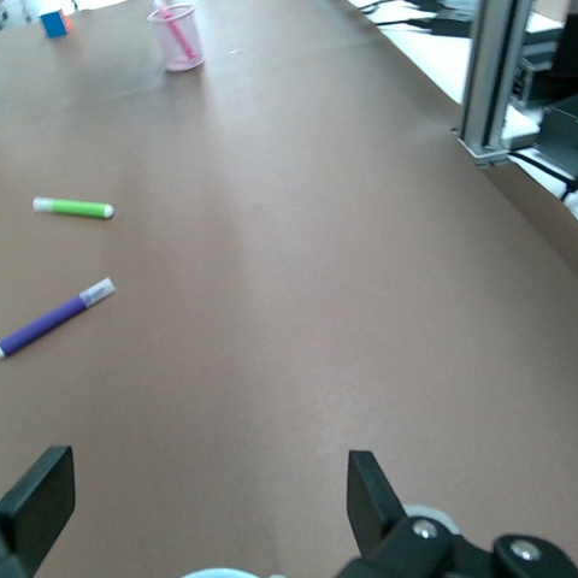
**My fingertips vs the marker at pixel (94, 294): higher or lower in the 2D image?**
lower

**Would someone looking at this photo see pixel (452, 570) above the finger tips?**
no

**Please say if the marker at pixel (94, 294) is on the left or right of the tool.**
left

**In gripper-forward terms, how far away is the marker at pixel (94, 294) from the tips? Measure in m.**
0.338 m

